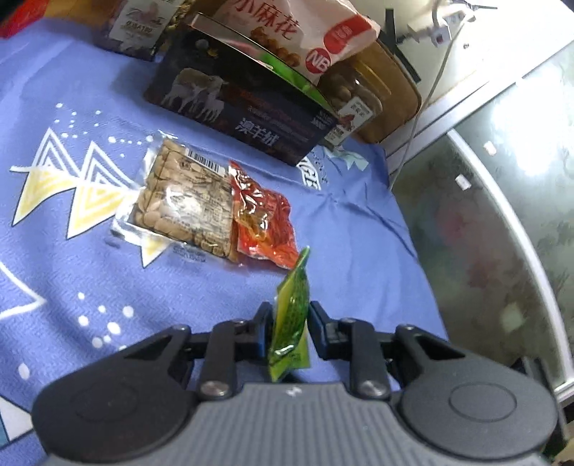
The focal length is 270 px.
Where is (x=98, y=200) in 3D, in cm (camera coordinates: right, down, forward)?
(-11.3, -2.7, 12.3)

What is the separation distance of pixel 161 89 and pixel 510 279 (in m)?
0.683

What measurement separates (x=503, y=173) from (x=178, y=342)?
0.683m

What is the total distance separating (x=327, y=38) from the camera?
312mm

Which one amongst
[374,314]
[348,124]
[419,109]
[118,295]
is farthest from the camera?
[419,109]

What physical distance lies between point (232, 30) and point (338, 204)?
274mm

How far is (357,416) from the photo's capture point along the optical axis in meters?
0.050

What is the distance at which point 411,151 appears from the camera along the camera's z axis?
2.051ft

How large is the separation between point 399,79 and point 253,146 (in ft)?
1.361

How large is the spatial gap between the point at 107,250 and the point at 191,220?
0.058m

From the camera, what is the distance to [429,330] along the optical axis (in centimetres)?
37.9

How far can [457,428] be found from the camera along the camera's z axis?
40 millimetres

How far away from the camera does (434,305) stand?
18.00 inches

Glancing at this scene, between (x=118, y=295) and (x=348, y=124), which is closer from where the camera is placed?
(x=118, y=295)

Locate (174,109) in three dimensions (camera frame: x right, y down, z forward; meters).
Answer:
(-0.117, -0.134, 0.217)

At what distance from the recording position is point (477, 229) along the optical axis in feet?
1.665

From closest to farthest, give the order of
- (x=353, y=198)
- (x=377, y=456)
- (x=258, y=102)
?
(x=377, y=456) → (x=258, y=102) → (x=353, y=198)

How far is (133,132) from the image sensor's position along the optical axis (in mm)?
163

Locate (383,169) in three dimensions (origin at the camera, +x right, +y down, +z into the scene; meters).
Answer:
(0.216, -0.186, 0.601)

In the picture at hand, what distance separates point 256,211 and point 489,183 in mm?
576

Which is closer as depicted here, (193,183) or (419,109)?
(193,183)

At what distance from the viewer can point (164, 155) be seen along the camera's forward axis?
169 millimetres
